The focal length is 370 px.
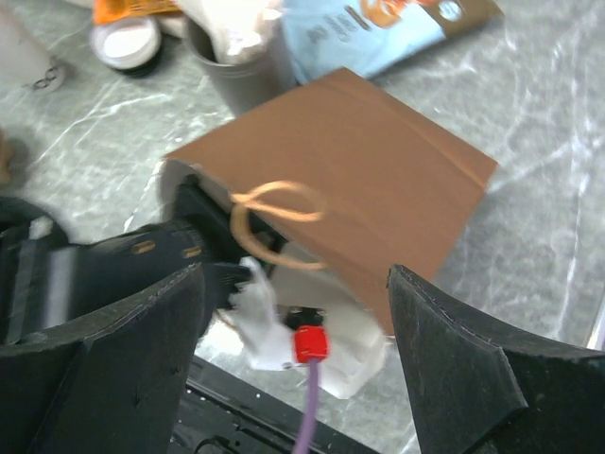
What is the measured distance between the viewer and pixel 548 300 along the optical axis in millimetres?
446

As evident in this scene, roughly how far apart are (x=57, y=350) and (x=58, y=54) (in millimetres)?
709

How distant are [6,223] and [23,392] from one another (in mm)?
165

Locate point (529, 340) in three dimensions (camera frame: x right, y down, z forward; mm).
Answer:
(45, 24, 75)

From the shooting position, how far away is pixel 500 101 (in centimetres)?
49.8

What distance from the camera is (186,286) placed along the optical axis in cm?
12.5

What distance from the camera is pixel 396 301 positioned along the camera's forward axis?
0.446 ft

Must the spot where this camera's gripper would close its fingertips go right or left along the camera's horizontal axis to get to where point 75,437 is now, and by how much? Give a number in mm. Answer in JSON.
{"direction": "left", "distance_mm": 40}

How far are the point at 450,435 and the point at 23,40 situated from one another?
2.186 ft

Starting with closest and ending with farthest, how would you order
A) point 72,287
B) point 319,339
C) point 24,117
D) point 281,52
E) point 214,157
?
point 72,287, point 319,339, point 214,157, point 281,52, point 24,117

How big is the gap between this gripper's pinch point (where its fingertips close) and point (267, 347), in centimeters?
11.4

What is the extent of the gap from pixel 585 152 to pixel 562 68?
12.1 cm

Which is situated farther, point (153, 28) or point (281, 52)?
point (153, 28)

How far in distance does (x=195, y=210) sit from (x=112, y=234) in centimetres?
32.9

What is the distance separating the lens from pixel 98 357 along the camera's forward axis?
2.93 inches

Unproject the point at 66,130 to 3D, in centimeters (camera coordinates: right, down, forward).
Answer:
(-37.5, -14.5, 56.7)

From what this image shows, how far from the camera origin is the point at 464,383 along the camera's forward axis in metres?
0.076

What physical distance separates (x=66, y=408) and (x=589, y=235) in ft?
1.809

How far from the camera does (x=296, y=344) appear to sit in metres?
0.235

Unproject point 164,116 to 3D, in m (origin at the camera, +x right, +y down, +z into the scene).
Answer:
(-0.216, -0.161, 0.551)

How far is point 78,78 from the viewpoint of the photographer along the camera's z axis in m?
0.581

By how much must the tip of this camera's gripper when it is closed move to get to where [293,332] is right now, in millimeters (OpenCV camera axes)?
(-5, 52, 93)

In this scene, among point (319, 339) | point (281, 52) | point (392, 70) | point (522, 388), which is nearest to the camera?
point (522, 388)

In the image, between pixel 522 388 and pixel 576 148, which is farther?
pixel 576 148

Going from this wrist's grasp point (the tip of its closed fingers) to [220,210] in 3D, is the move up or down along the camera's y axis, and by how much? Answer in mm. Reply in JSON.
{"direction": "up", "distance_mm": 29}

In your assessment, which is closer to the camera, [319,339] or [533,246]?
[319,339]

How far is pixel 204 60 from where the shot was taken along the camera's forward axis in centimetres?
38.0
